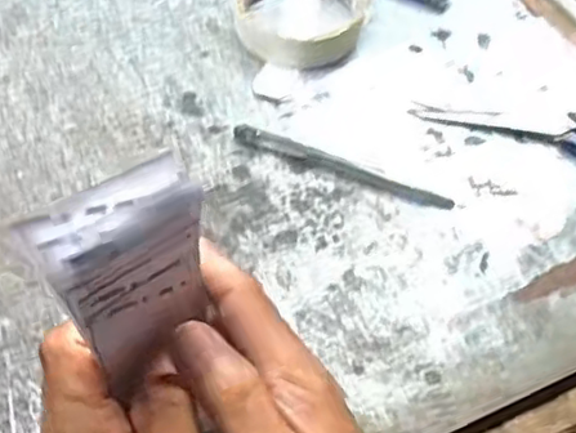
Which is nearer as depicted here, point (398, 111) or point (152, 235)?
point (152, 235)

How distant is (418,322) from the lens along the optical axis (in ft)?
1.36

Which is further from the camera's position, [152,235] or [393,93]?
[393,93]

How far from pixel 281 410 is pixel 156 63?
0.29 metres

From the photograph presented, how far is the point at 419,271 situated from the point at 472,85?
5.58 inches

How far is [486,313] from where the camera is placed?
1.371 feet

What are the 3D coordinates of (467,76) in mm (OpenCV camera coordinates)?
(111, -87, 516)

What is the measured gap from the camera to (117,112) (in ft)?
1.59

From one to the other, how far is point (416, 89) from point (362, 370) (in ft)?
0.65

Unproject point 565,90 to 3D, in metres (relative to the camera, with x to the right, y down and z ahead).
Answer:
(0.167, -0.075, 0.506)

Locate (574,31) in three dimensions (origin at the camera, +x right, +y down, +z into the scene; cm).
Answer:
(18.4, -11.9, 54.4)

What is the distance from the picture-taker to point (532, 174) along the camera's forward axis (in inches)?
18.32

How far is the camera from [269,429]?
26.9cm

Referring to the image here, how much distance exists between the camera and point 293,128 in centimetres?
48.7

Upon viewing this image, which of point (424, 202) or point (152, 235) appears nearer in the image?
point (152, 235)

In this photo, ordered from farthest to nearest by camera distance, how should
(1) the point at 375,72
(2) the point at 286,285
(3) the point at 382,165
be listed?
(1) the point at 375,72 > (3) the point at 382,165 > (2) the point at 286,285

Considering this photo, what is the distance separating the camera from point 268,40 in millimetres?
527

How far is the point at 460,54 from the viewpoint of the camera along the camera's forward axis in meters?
0.53

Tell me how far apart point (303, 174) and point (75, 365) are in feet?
0.74

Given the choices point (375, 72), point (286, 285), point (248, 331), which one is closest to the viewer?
point (248, 331)

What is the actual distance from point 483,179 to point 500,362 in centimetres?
11.4

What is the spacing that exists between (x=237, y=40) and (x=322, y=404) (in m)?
0.31

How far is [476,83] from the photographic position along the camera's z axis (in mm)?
514
